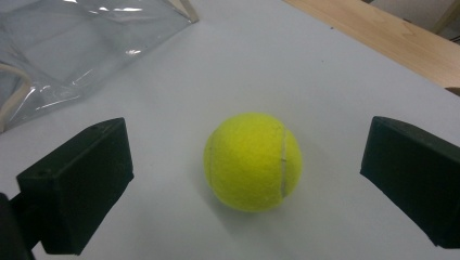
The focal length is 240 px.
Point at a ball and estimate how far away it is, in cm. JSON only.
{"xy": [252, 160], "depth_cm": 13.4}
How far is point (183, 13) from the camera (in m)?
0.297
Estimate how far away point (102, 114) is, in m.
0.232
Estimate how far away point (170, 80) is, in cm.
24.9
